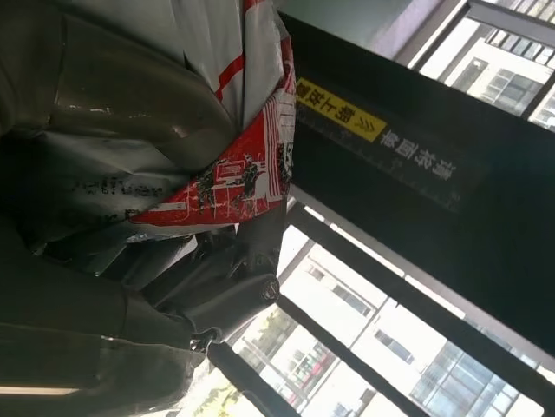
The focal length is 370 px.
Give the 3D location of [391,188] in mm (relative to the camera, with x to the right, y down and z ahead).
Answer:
(83, -15, 284)

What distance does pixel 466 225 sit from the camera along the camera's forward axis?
26.8 centimetres

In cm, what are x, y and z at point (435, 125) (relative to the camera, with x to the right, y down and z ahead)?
(11.9, -6.3, 29.5)

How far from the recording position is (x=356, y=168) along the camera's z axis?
0.29 metres

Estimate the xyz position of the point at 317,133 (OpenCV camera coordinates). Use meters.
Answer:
(0.032, -0.060, 0.306)

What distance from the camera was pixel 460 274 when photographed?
259 millimetres

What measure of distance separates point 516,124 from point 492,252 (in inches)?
3.90

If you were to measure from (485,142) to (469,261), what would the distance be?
90 millimetres

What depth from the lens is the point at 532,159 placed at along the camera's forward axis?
0.909 ft

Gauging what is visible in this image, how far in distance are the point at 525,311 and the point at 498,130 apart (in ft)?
0.42

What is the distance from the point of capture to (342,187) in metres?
0.29

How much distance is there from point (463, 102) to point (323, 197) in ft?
0.43

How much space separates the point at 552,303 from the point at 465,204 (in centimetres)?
7.9

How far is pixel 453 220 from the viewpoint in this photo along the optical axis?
0.887ft

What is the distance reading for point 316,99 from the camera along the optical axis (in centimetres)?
31.5

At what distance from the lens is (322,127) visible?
0.31m

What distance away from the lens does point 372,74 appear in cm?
31.6

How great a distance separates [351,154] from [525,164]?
0.12 metres
